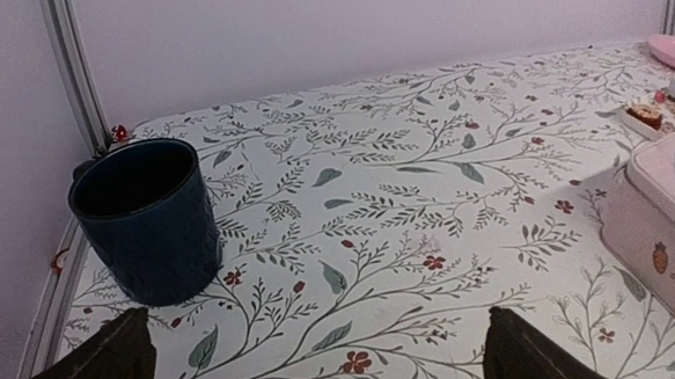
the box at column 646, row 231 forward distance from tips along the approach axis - 85 mm.
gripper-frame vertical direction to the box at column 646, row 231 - Down.
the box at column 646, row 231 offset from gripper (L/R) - Right by 215 mm.
